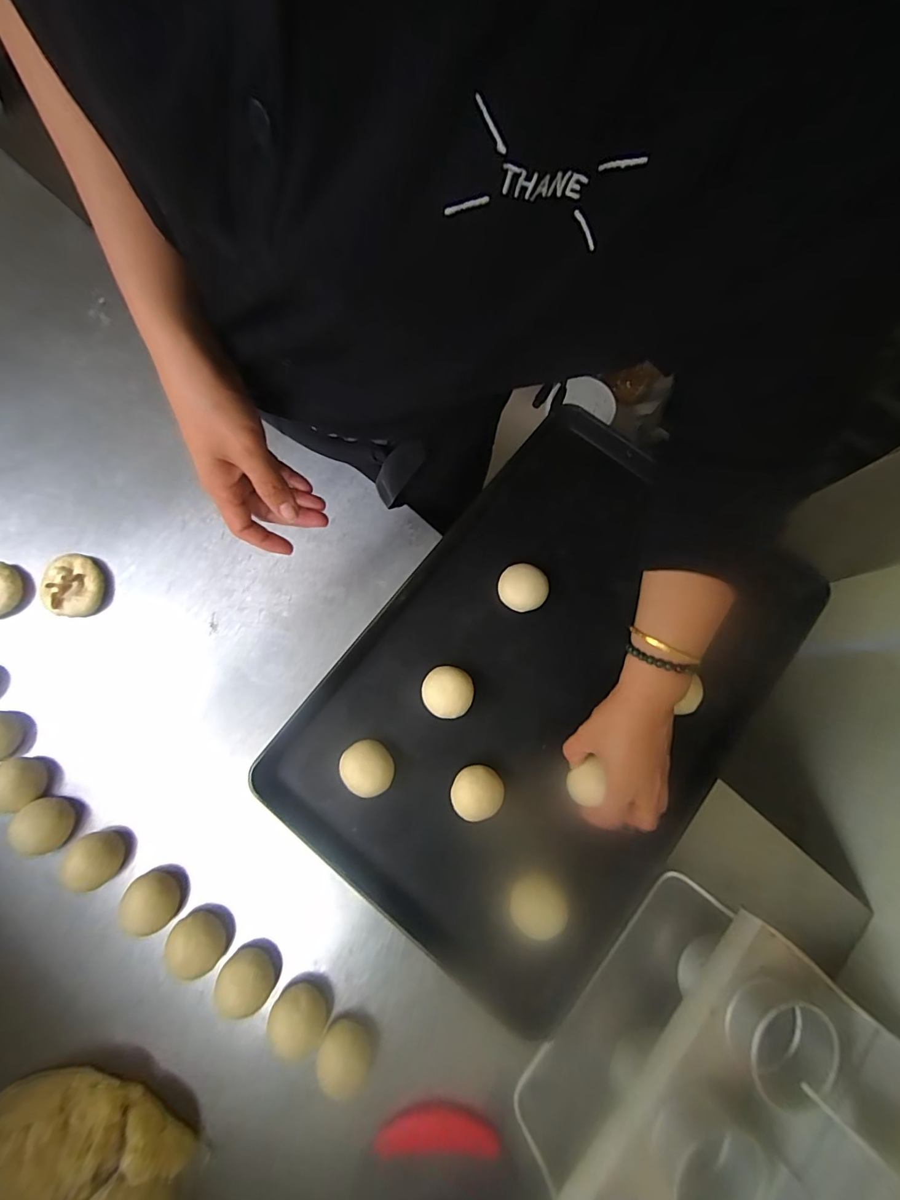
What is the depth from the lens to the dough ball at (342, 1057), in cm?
45.3
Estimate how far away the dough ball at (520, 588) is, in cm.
55.1
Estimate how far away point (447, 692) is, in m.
0.510
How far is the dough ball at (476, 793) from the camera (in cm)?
49.8
